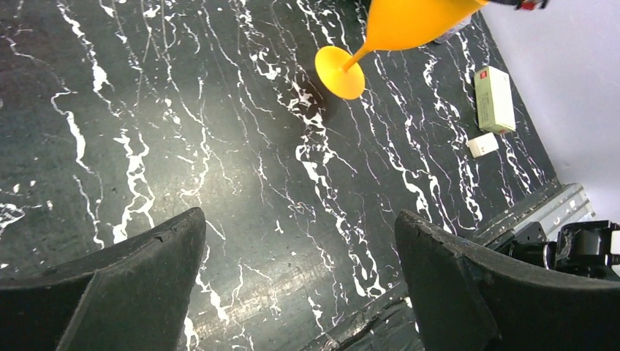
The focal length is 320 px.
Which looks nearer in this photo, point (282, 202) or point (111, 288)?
point (111, 288)

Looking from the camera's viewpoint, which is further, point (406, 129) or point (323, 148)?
point (406, 129)

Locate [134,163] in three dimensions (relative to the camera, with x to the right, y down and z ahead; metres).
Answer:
(-0.171, -0.015, 0.316)

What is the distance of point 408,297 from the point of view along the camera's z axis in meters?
0.42

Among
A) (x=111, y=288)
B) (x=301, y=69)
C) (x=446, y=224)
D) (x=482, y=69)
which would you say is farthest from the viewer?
(x=482, y=69)

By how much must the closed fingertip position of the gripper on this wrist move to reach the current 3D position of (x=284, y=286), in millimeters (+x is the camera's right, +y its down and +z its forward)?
(-20, 102, 203)

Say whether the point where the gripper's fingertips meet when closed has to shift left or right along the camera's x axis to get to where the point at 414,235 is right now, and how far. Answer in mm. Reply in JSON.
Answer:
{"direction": "right", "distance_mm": 45}

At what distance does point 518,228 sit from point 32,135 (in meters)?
0.69

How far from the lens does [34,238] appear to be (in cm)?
27.0

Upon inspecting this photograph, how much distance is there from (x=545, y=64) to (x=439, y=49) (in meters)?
0.25

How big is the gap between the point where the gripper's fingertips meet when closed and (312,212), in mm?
240

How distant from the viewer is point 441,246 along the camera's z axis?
9.7 centimetres

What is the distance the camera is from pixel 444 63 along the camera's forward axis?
1.853 feet

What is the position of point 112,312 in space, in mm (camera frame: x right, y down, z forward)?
(-48, 34, 79)

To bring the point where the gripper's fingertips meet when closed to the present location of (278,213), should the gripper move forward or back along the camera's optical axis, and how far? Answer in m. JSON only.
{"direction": "forward", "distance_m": 0.219}

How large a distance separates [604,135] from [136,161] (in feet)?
2.60

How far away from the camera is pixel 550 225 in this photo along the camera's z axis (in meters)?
0.59

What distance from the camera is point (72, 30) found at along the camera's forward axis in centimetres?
31.9

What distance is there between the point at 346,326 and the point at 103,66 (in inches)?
15.47

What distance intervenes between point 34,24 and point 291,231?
0.33 m

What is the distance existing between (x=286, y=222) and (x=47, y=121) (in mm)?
256

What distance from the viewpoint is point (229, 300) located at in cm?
32.5

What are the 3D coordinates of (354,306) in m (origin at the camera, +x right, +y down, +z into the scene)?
(0.062, 0.155, 0.383)

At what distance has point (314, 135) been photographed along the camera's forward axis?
1.355 ft

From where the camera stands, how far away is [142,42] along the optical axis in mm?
346

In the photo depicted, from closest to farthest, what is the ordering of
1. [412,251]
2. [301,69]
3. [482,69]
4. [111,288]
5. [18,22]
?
1. [111,288]
2. [412,251]
3. [18,22]
4. [301,69]
5. [482,69]

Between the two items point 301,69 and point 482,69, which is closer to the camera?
point 301,69
